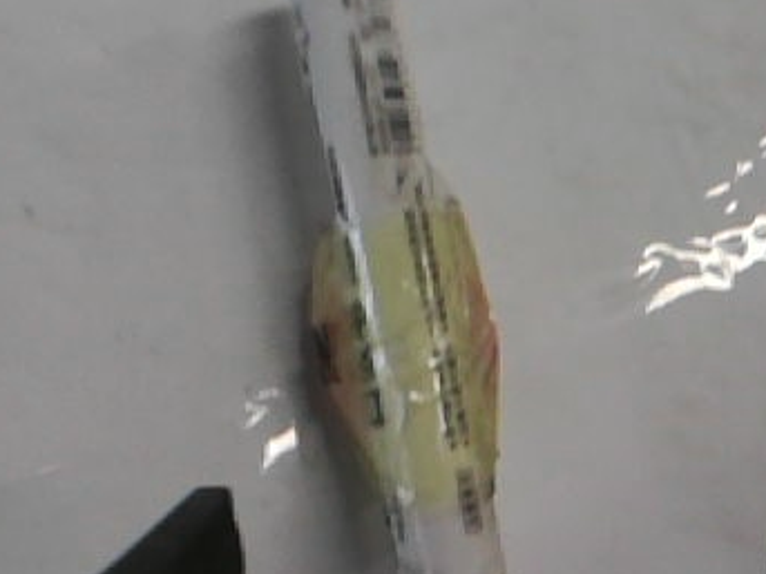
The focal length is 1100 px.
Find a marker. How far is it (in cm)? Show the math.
Position in the image: (394, 327)
Opposite edges: (315, 361), (492, 313)
Size in pixels = √((492 − 315)² + (361 − 313)²) = 183 px
Real size ≈ 2.7 cm
Depth = focal length × real size / size in pixels = 1100 × 2.7 / 183 = 16.2 cm
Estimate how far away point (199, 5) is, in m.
0.167
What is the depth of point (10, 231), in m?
0.151
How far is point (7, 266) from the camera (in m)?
0.151
